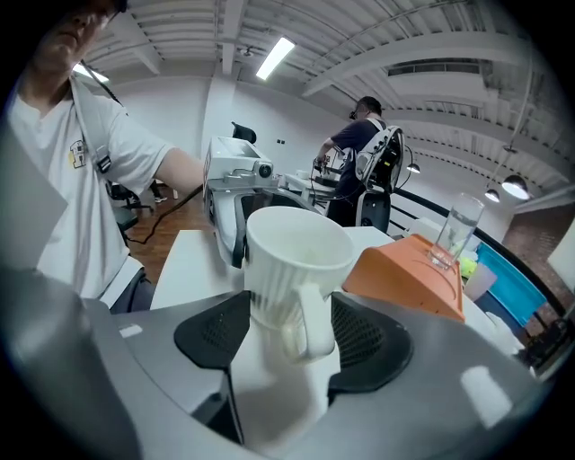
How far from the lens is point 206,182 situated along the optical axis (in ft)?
0.49

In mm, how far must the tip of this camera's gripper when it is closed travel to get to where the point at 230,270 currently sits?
106

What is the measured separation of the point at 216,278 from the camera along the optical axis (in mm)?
160

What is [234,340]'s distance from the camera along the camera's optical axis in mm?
72

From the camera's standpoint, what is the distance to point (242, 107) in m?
2.50

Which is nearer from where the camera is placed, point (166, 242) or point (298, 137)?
point (166, 242)

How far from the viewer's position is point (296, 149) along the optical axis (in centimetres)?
353.3

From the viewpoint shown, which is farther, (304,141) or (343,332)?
(304,141)

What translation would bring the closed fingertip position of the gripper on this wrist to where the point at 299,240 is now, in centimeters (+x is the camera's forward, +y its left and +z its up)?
(2.4, -1.7, 4.0)

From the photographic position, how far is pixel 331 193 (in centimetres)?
121.0

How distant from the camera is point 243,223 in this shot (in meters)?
0.11

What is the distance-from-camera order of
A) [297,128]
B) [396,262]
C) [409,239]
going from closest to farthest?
[396,262]
[409,239]
[297,128]

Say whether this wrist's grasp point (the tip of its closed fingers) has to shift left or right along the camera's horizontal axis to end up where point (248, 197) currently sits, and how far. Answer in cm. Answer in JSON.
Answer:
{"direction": "left", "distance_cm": 4.2}

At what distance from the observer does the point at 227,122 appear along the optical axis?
2395 mm

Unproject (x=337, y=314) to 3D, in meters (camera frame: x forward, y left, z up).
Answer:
(0.077, -0.032, -0.058)

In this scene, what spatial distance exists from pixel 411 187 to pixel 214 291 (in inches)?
239.48

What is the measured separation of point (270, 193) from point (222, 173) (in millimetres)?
67

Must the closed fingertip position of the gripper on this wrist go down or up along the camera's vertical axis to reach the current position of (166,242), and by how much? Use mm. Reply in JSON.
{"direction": "down", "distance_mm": 121}

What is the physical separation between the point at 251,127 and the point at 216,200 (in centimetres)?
372.4

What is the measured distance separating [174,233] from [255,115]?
10.335ft

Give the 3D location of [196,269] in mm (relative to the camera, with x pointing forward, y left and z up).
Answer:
(165, 131, -61)

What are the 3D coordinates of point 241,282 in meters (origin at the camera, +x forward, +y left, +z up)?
(0.166, 0.063, -0.074)

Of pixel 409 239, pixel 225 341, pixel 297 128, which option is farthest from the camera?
pixel 297 128

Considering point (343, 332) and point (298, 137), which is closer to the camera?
point (343, 332)

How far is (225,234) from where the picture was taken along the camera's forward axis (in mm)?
98

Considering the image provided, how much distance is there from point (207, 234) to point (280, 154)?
12.442 feet

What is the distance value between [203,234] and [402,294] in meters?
0.32
